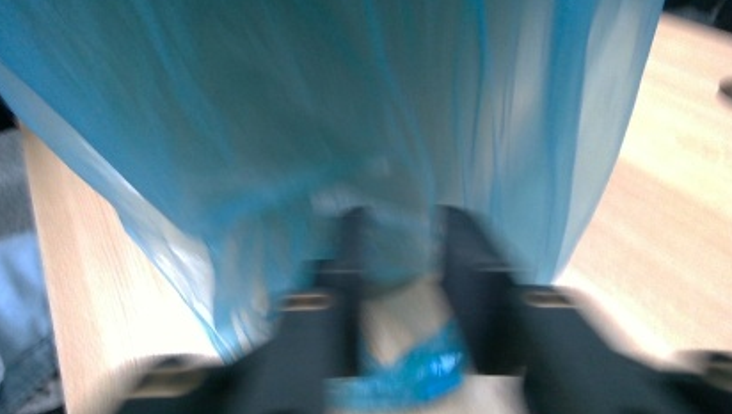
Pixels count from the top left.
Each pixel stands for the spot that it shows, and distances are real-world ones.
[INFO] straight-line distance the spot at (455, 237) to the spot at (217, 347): 6 inches
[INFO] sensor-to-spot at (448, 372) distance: 7 inches
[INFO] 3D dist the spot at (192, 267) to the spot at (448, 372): 6 inches
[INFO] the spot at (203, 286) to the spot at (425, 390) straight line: 5 inches
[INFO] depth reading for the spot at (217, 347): 8 inches
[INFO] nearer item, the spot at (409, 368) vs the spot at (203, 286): the spot at (409, 368)
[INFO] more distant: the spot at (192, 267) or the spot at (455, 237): the spot at (192, 267)
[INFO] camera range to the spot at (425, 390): 7 inches
